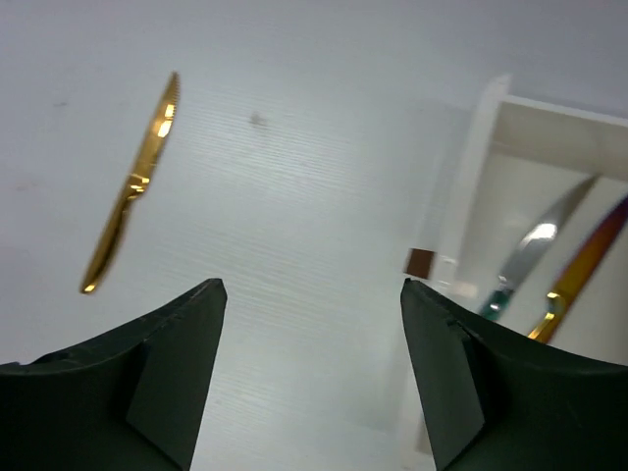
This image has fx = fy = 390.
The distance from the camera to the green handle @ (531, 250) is 30.5cm.
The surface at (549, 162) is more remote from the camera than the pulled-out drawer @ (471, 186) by 6.2cm.
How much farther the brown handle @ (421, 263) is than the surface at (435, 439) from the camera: 16.7cm.
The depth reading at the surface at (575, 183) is 30.4cm.
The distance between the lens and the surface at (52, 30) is 37.2cm.
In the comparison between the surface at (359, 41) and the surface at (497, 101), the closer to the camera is the surface at (497, 101).
